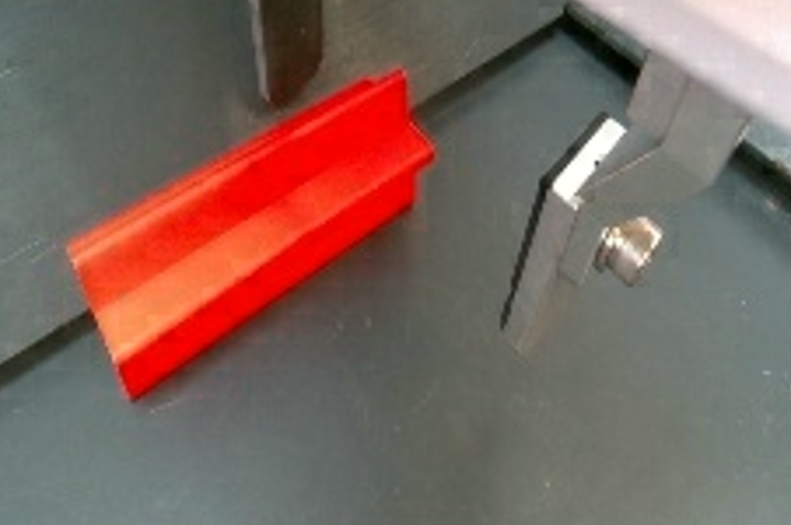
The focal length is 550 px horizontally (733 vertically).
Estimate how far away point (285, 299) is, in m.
0.165
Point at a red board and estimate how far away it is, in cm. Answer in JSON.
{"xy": [173, 274], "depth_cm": 14.2}
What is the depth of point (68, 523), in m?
0.130
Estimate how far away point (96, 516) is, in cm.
13.1
